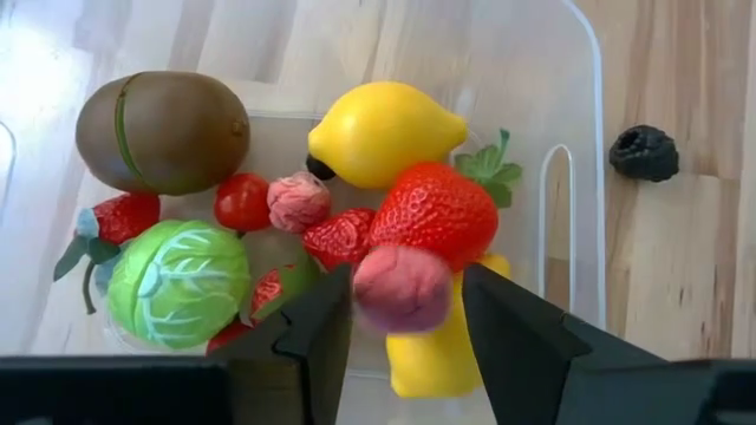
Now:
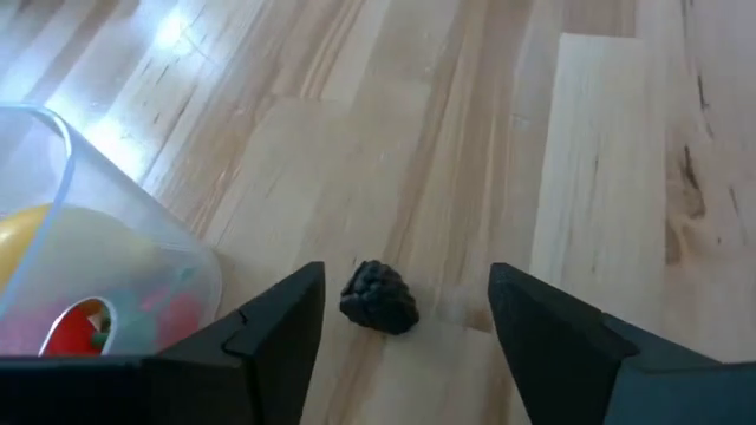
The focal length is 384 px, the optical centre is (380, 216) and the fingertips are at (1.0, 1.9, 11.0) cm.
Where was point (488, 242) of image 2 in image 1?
[710, 107]
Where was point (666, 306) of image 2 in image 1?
out of view
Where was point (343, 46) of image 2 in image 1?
out of view
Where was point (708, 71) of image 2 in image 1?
out of view
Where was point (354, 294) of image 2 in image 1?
[645, 151]
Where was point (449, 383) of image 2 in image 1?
[691, 215]
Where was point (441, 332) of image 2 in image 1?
[680, 179]
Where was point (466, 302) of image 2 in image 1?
[696, 156]
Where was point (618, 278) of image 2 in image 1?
out of view
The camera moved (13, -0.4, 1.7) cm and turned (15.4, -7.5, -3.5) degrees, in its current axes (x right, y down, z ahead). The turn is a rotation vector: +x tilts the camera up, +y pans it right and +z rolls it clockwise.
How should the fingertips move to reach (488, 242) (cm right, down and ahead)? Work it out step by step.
In image 1: (710, 107)
Lens distortion: small
Corrected for the turn = (710, 107) rotated by (-15.4, 7.5, 3.5) degrees = (798, 230)
Parallax in x = 798 - 488 = 310 px
Pixels from centre = 798 - 380 = 418 px
Depth = (focal length * move right - pixels from centre * move ahead) / parallax = (384 * 13 - 418 * 1.7) / 310 = (4992 - 710.6) / 310 = 4281.4 / 310 = 13.8 cm
Right of the camera = (x - centre x) * depth / focal length = (488 - 380) * 13.8 / 384 = 3.9 cm
Down from the camera = (y - centre y) * depth / focal length = (242 - 216) * 13.8 / 384 = 0.9 cm
Offset = (right, down, depth) - fingertips = (3.9, 0.9, 13.8) - (1.0, 1.9, 11.0) = (2.9, -1.0, 2.8) cm
Is that point where the fingertips would close? no
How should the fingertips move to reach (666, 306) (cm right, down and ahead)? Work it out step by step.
In image 1: out of view, so can't triangulate
Depth by eye: about 11.9 cm
Right of the camera = (x - centre x) * depth / focal length = (666 - 380) * 11.9 / 384 = 8.9 cm
Down from the camera = (y - centre y) * depth / focal length = (306 - 216) * 11.9 / 384 = 2.8 cm
Offset = (right, down, depth) - fingertips = (8.9, 2.8, 11.9) - (1.0, 1.9, 11.0) = (7.9, 0.9, 0.9) cm
Is that point where the fingertips would close? no
